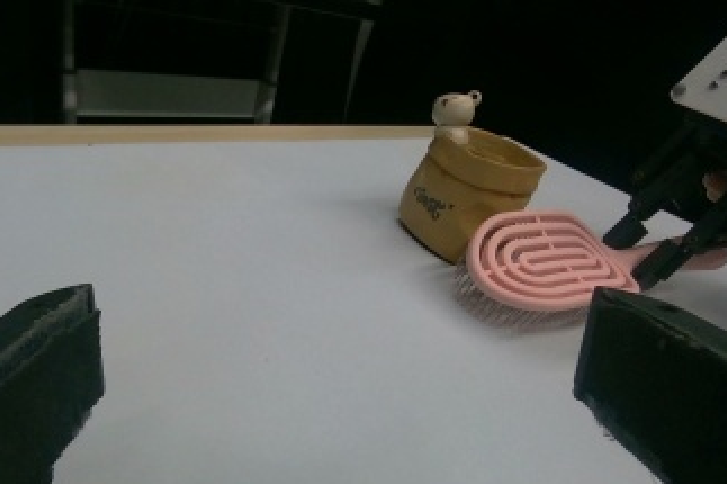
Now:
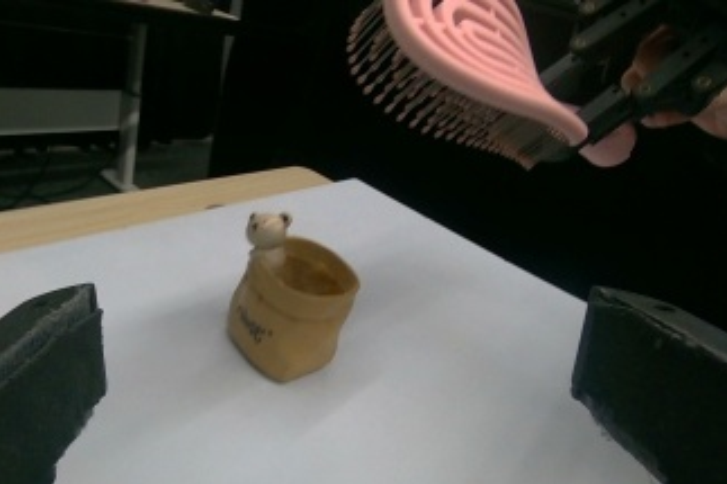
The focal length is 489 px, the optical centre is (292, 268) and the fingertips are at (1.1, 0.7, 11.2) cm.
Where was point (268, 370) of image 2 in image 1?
[440, 249]
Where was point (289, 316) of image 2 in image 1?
[474, 187]
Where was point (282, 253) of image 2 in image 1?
[466, 133]
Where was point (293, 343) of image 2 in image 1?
[475, 216]
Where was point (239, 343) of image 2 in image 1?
[410, 227]
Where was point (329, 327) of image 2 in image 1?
[514, 201]
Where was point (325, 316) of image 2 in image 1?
[512, 188]
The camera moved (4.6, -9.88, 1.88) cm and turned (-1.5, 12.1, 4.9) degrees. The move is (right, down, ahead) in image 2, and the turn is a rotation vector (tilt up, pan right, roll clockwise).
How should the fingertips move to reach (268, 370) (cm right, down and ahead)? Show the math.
In image 1: (440, 249)
Lens distortion: small
With the camera's turn undone = (440, 249) rotated by (1.5, -12.1, -4.9) degrees = (330, 229)
Parallax in y = 229 − 370 = -141 px
Pixels from centre = 229 − 268 = -39 px
Depth = (focal length × move down − pixels from centre × move ahead) / parallax = (489 × (-9.88) − (-39) × 1.88) / (-141) = (-4831.32 − (-73.32)) / (-141) = -4758 / (-141) = 33.7 cm
Right of the camera = (x − centre x) × depth / focal length = (268 − 292) × 33.7 / 489 = -1.7 cm
Down from the camera = (y − centre y) × depth / focal length = (370 − 268) × 33.7 / 489 = 7.0 cm
From the fingertips = (right, down, depth) − fingertips = (-1.7, 7.0, 33.7) − (1.1, 0.7, 11.2) = (-2.8, 6.3, 22.5) cm
Would closing now pinch that exact spot? no
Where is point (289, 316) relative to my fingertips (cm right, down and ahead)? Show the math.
In image 1: (474, 187)
Lens distortion: small
With the camera's turn undone = (474, 187) rotated by (1.5, -12.1, -4.9) degrees = (357, 168)
Parallax in y = 168 − 316 = -148 px
Pixels from centre = 168 − 268 = -100 px
Depth = (focal length × move down − pixels from centre × move ahead) / parallax = (489 × (-9.88) − (-100) × 1.88) / (-148) = (-4831.32 − (-188)) / (-148) = -4643.32 / (-148) = 31.4 cm
Right of the camera = (x − centre x) × depth / focal length = (289 − 292) × 31.4 / 489 = -0.2 cm
Down from the camera = (y − centre y) × depth / focal length = (316 − 268) × 31.4 / 489 = 3.1 cm
From the fingertips = (right, down, depth) − fingertips = (-0.2, 3.1, 31.4) − (1.1, 0.7, 11.2) = (-1.3, 2.4, 20.2) cm
Would closing now pinch that exact spot? no
